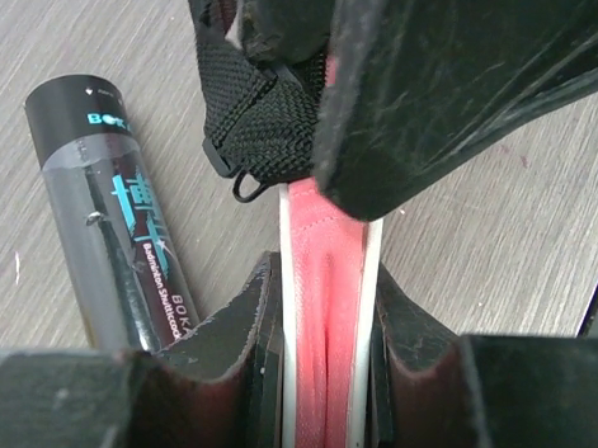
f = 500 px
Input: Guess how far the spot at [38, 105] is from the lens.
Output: 34.8 centimetres.
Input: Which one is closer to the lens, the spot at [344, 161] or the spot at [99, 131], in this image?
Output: The spot at [344, 161].
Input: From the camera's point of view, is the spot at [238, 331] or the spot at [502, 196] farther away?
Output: The spot at [502, 196].
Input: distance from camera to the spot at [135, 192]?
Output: 32.9 centimetres.
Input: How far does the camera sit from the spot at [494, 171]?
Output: 32.4 centimetres.
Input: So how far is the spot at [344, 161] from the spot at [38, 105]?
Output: 34.6 centimetres.
